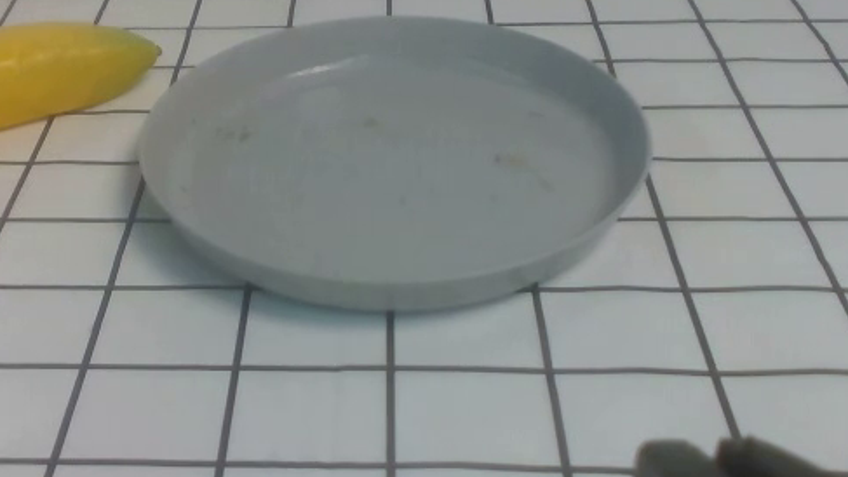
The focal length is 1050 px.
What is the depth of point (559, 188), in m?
0.405
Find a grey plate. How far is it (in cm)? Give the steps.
Position in the image: (394, 147)
Endpoints: (140, 163), (648, 163)
Apparent span = 648 - 140 = 508 px
Actual span ≈ 18.9 cm
Distance = focal length * actual span / apparent span = 1050 * 18.9 / 508 = 39.1 cm
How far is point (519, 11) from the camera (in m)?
0.531
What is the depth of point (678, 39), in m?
0.499
